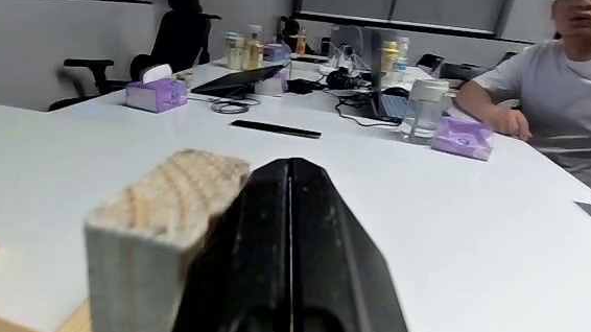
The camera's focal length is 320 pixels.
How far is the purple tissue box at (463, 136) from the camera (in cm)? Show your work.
Physical size ≈ 8.4 cm
Endpoints: (460, 155), (467, 121)
Apparent size = √((467 - 460)² + (155 - 121)²) = 35 px
Depth = focal length · physical size / apparent size = 320 · 8.4 / 35 = 76.8 cm
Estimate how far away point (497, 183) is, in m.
0.610
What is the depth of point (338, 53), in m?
1.454
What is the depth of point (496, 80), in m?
1.088
